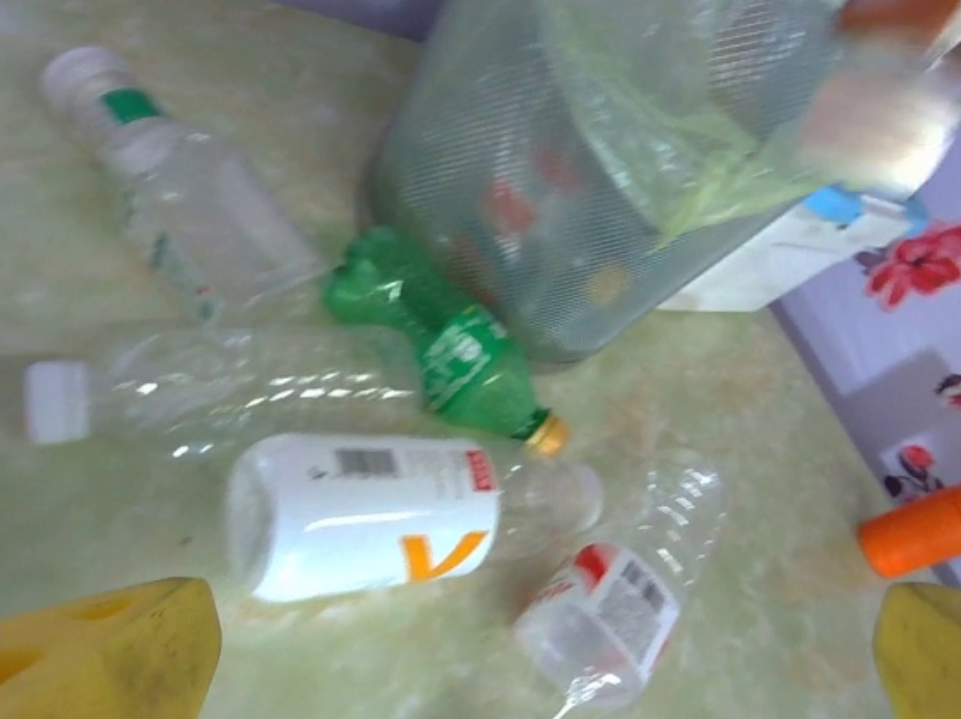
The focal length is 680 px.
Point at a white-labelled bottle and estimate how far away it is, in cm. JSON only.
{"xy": [593, 632], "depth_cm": 30.9}
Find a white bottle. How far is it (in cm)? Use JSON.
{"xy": [204, 225], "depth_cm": 31.4}
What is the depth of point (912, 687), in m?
0.08
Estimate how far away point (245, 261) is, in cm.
31.2
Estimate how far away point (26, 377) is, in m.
0.26
